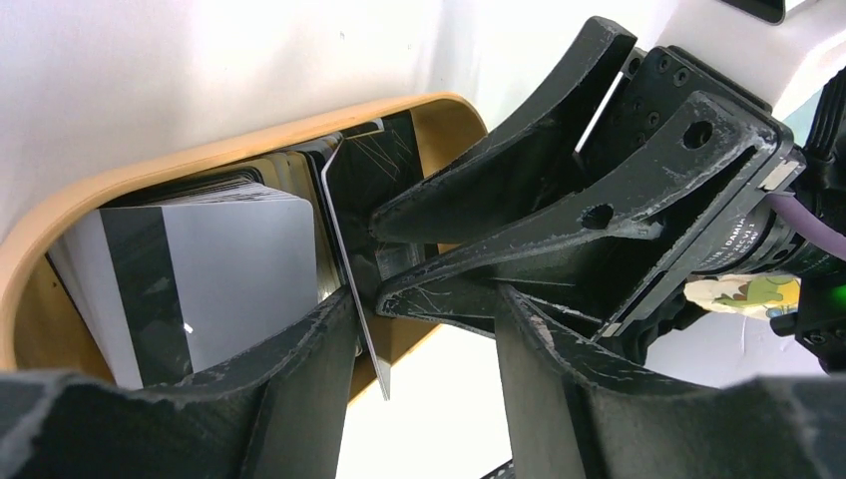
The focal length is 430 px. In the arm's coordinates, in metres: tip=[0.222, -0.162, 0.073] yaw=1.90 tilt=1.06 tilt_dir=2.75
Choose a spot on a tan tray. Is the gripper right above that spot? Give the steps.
Tan tray: at (45, 333)
Going straight down, the gripper lands at: (423, 295)
Gap right in the picture ≈ -0.094 m
Gap up in the picture ≈ 0.004 m
Picture right, in the arm's axes = (cos(yaw), sin(yaw)) = (cos(1.90), sin(1.90)) = (-0.323, 0.946)
Picture up, in the arm's axes = (-sin(yaw), cos(yaw)) = (-0.946, -0.323)
Move = gap right · picture right + gap up · picture up = -0.094 · (-0.323, 0.946) + 0.004 · (-0.946, -0.323) = (0.027, -0.090) m
Target = tip + move = (0.222, -0.162) + (0.027, -0.090) = (0.249, -0.252) m
Distance to move = √(0.027² + (-0.090)²) = 0.094 m
Lined up (within 0.02 m)? 0.094 ≥ 0.02, so no
